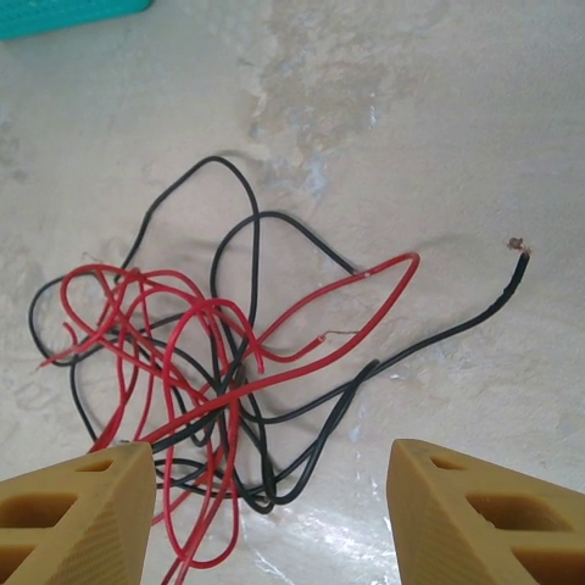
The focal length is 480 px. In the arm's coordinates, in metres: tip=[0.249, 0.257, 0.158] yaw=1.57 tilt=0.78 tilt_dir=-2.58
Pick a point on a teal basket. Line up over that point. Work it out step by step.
Teal basket: pixel (24, 23)
Where the gripper would land: (422, 410)
Offset right in the picture: about -0.277 m
Offset up in the picture: about 0.284 m
Picture right, in the arm's axes = (cos(yaw), sin(yaw)) = (cos(1.57), sin(1.57)) = (0.001, 1.000)
Picture up, in the arm's axes = (-sin(yaw), cos(yaw)) = (-1.000, 0.001)
Move = offset right * picture right + offset up * picture up = -0.277 * (0.001, 1.000) + 0.284 * (-1.000, 0.001) = (-0.284, -0.277) m
Target = tip + move = (0.249, 0.257) + (-0.284, -0.277) = (-0.035, -0.020) m
Length of the move = sqrt((-0.284)^2 + (-0.277)^2) = 0.397 m
Already lined up (within 0.02 m)? 0.397 >= 0.02, so no
